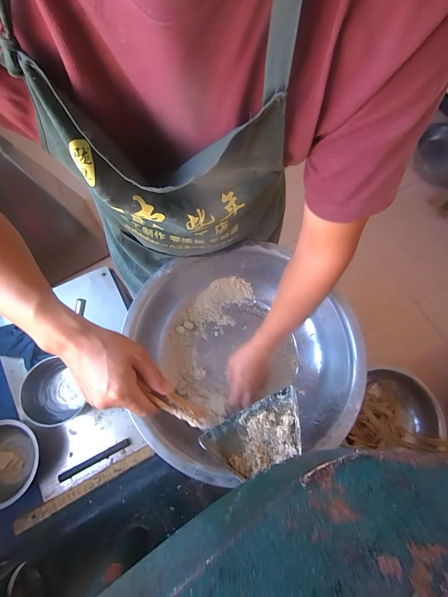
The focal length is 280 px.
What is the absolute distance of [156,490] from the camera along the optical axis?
0.69m

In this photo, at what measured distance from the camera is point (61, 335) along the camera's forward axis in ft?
1.02

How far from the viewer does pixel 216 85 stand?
0.21 meters

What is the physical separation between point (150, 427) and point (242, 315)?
31.4cm

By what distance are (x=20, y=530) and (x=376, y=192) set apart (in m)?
0.98

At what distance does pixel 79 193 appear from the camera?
1.33m

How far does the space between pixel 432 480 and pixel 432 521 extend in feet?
0.07

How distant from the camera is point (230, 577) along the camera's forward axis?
16.5cm

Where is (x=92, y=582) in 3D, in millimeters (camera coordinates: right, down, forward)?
(-265, 575, 583)

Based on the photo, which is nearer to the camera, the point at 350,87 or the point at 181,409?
the point at 350,87

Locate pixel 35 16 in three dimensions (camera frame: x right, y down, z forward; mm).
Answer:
(-118, -176, 176)

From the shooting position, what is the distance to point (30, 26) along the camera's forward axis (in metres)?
0.18

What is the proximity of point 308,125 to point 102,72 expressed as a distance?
16.6cm

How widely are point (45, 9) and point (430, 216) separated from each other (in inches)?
76.53

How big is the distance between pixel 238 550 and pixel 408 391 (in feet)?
4.50

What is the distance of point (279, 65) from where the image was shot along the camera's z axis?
0.19 metres

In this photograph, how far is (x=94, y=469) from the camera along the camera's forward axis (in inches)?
29.02

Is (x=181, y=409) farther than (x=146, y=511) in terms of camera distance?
No

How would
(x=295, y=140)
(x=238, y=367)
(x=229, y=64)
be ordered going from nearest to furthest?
(x=229, y=64), (x=295, y=140), (x=238, y=367)

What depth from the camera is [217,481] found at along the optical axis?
0.47 meters

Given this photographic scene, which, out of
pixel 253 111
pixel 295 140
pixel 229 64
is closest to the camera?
pixel 229 64

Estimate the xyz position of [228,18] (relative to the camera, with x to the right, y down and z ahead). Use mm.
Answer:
(3, -172, 171)

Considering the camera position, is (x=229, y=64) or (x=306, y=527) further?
(x=229, y=64)
